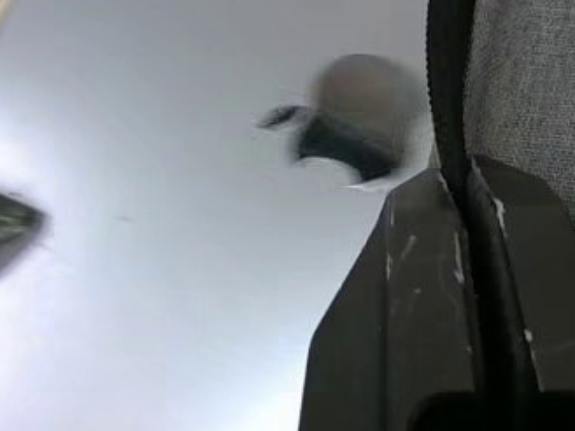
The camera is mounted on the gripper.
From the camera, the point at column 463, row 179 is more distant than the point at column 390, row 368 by 0.027 m.
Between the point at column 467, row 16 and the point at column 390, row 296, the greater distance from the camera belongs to the point at column 467, row 16.
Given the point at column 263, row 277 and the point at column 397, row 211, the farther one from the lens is the point at column 263, row 277.
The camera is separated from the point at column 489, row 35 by 0.104 m.
